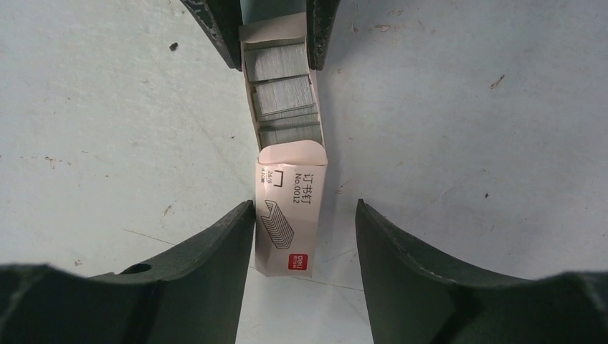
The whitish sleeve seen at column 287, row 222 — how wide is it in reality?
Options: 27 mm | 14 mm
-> 27 mm
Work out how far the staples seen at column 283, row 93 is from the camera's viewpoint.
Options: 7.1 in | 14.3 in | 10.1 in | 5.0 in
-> 5.0 in
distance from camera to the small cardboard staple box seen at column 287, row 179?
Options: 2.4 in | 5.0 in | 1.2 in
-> 5.0 in
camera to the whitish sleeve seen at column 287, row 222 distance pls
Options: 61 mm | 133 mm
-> 133 mm
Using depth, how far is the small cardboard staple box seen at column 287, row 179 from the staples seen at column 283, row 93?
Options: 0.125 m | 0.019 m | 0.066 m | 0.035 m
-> 0.035 m
